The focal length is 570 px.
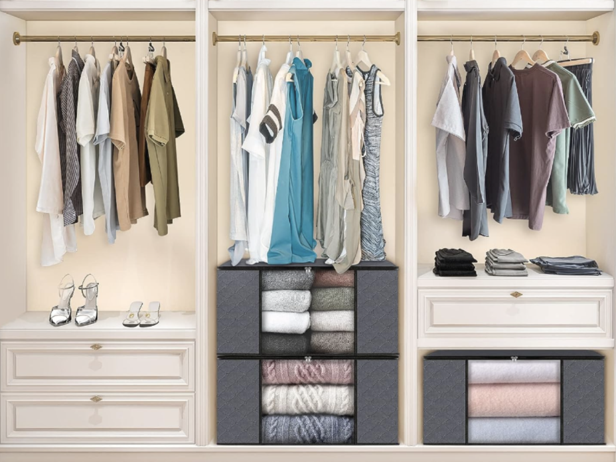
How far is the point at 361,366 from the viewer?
274 cm

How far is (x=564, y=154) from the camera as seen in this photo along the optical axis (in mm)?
2831

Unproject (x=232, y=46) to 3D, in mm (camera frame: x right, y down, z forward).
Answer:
(-413, -1012, 3100)

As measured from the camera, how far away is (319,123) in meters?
3.12

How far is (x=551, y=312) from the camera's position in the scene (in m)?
2.72

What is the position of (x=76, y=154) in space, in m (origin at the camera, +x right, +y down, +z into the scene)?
(-1.14, -0.37, 2.78)

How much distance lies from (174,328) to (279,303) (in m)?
0.52

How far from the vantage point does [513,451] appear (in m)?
2.75

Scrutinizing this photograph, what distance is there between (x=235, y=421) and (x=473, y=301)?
129cm

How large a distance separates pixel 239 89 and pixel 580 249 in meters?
2.06

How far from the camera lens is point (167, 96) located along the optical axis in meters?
2.83

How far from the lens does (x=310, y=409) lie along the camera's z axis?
2809mm

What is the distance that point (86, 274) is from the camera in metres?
3.17

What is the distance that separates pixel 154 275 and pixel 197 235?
0.63m

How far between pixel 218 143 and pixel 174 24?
2.22 ft

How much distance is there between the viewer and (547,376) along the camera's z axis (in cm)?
276

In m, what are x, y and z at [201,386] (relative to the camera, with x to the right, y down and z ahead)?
(-0.51, 0.75, 2.72)

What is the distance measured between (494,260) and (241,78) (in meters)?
1.54
